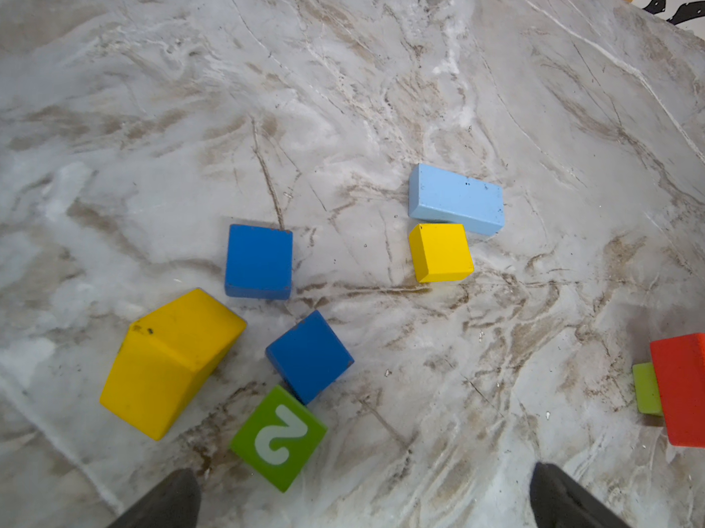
Measured against the claw, the green numbered cube lies left.
